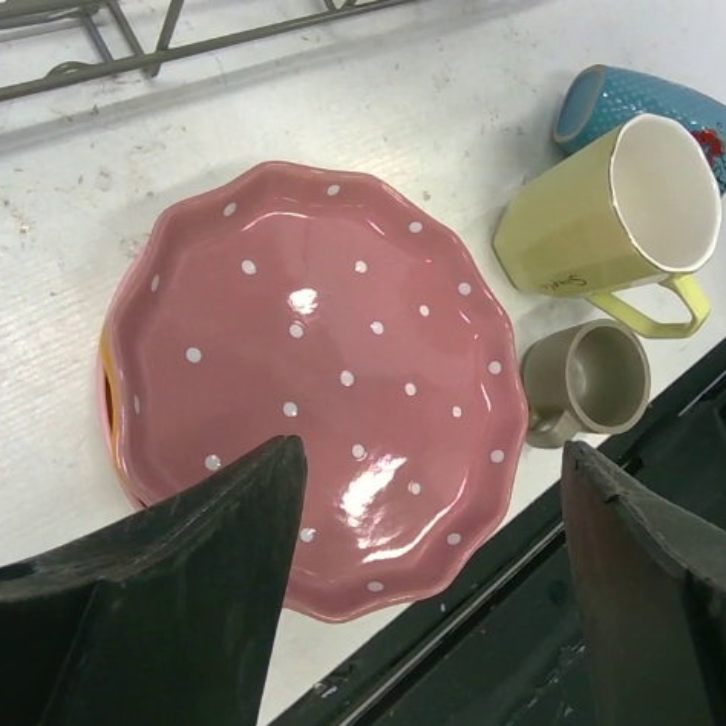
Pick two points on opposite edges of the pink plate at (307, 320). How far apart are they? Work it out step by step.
Actual size ≈ 19.3 cm
Edge pixels: (141, 256), (503, 514)
Size in the image = √((503 - 141)² + (514 - 256)²) = 445 px
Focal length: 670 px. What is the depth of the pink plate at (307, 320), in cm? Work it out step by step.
Depth = focal length × actual size / size in the image = 670 × 19.3 / 445 = 29.1 cm
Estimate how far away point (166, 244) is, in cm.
25.0
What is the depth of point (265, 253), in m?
0.285
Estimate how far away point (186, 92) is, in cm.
32.0
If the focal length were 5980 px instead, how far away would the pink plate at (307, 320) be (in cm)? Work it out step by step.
Depth = focal length × actual size / size in the image = 5980 × 19.3 / 445 = 259.4 cm
